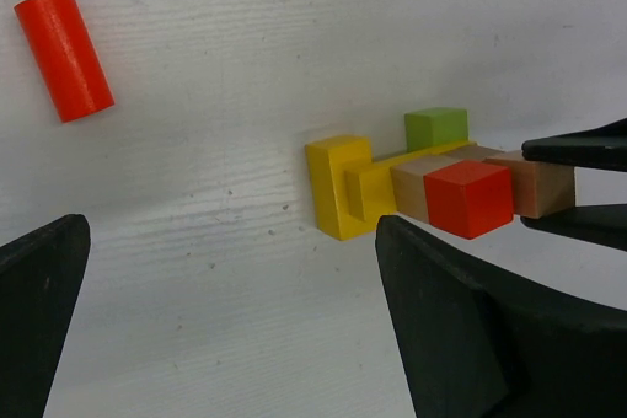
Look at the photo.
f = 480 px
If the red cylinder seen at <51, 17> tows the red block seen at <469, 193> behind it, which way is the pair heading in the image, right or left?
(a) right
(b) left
b
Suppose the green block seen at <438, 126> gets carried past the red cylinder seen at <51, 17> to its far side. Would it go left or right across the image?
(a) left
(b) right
a
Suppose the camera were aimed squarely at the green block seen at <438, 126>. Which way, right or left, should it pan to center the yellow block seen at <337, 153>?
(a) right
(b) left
b
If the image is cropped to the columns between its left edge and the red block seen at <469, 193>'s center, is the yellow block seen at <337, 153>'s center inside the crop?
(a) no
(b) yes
b
